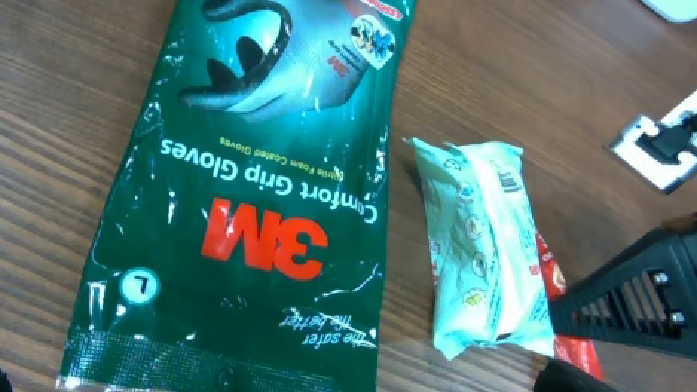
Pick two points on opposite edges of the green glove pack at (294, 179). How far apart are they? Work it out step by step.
Actual size ≈ 13.2 cm
Opposite edges: (126, 154), (387, 194)
Apparent size = √((387 − 126)² + (194 − 154)²) = 264 px
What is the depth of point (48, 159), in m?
0.213
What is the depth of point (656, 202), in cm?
37.5
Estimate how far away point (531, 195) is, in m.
0.322
